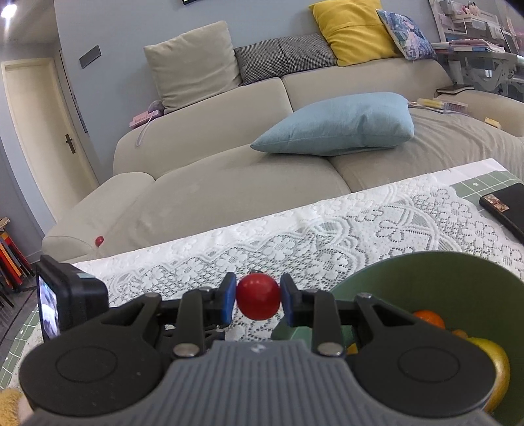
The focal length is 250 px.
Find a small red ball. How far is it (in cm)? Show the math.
Pixel: (257, 290)
Edge pixels: (258, 272), (258, 320)
Span in the image = 320 - 272 = 48 px
Physical span ≈ 2.6 cm
Depth = focal length · physical span / span in the image = 250 · 2.6 / 48 = 13.5 cm
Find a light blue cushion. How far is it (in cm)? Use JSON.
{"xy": [353, 123], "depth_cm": 54.2}
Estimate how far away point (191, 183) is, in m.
0.733
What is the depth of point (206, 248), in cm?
42.7
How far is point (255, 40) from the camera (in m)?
1.054
